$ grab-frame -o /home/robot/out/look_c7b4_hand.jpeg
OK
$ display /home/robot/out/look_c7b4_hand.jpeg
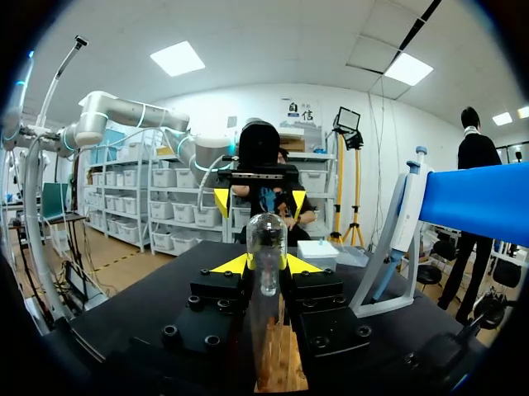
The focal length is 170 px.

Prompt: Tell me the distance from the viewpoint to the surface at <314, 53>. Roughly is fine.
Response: The camera is 1.6 m from the surface at <314, 53>.

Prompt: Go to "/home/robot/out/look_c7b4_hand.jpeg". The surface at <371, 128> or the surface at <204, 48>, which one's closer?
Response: I'd say the surface at <204, 48>.

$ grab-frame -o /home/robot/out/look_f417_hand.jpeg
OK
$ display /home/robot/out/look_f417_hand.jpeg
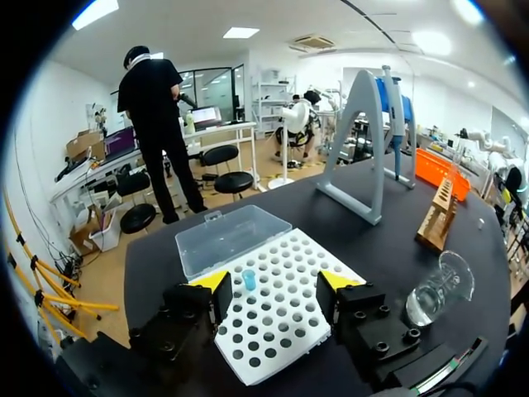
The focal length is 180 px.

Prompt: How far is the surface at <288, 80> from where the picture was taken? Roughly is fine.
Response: 4.1 m or so.

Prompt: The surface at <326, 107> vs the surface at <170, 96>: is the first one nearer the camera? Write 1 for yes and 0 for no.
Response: 0

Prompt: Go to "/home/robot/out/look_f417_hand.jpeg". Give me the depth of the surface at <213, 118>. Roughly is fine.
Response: Close to 1.6 m.

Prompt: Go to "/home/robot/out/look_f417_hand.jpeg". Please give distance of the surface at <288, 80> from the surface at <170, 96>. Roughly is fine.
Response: 4.4 m or so.

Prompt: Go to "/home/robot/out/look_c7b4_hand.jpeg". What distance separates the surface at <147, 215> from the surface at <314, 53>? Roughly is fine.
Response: Roughly 3.2 m.

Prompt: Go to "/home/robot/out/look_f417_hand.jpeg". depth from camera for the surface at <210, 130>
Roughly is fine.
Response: I'd estimate 1.4 m.

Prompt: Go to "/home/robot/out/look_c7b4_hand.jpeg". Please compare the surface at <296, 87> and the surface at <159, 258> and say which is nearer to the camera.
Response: The closer one is the surface at <159, 258>.

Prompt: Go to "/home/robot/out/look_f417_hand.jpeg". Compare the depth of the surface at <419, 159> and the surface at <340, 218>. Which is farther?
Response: Looks like the surface at <419, 159>.

